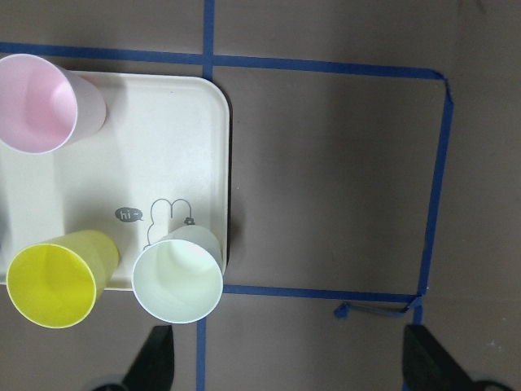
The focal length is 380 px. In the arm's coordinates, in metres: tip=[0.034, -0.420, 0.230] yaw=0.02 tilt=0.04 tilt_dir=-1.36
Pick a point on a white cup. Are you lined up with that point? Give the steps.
White cup: at (177, 272)
Going straight down, the gripper lands at: (274, 216)
Gap right in the picture ≈ -0.102 m
Gap up in the picture ≈ -0.056 m
Picture right, in the arm's axes = (cos(yaw), sin(yaw)) = (cos(0.02), sin(0.02)) = (1.000, 0.020)
Picture up, in the arm's axes = (-sin(yaw), cos(yaw)) = (-0.020, 1.000)
Move = gap right · picture right + gap up · picture up = -0.102 · (1.000, 0.020) + (-0.056) · (-0.020, 1.000) = (-0.101, -0.058) m
Target = tip + move = (0.034, -0.420) + (-0.101, -0.058) = (-0.067, -0.478) m
Distance to move = √((-0.101)² + (-0.058)²) = 0.116 m
Lined up (within 0.02 m)? 0.116 ≥ 0.02, so no
